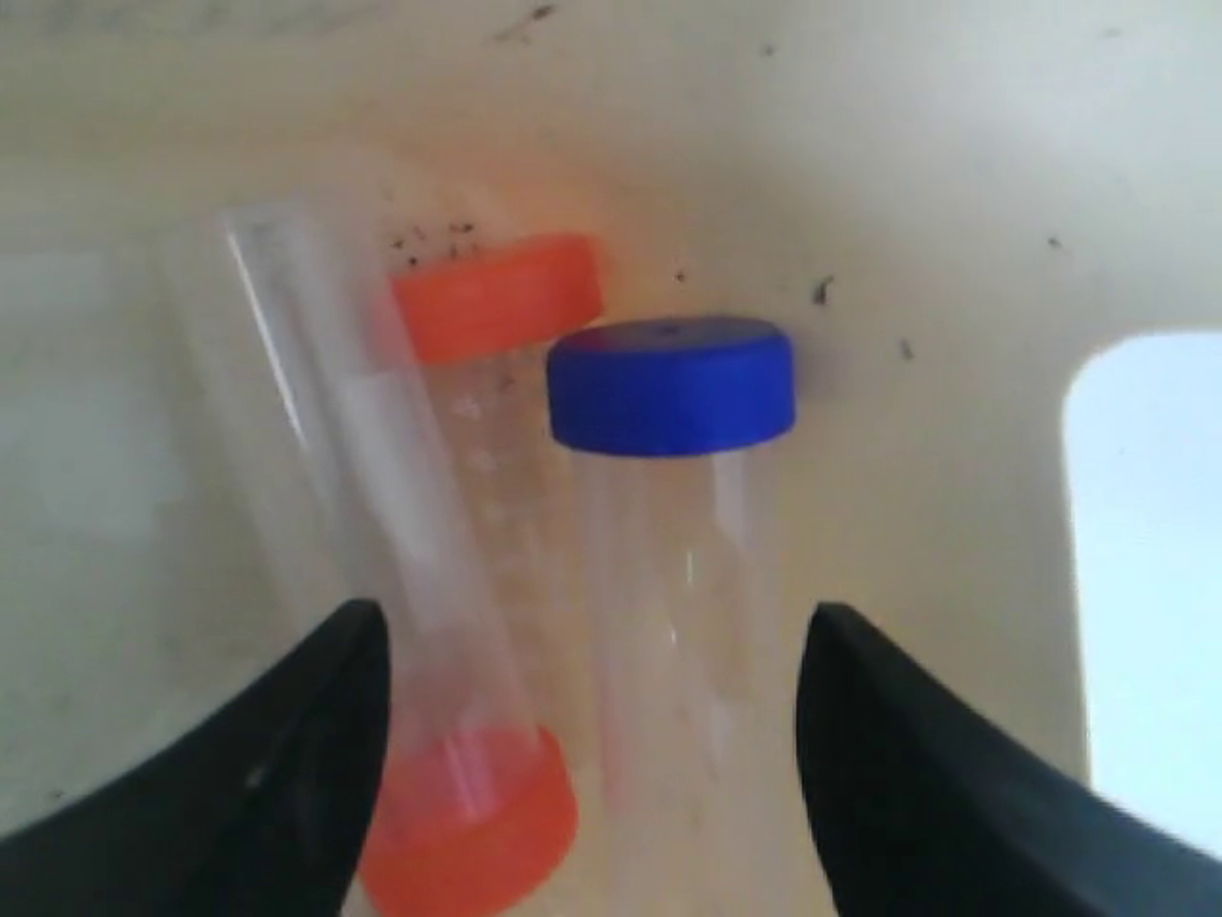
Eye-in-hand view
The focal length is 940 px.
the orange-red cap seen at 520,295 depth value (mm) ... 135
the orange-red cap seen at 520,295 actual length (mm) ... 29
the orange-red cap seen at 520,295 physical width (mm) ... 14
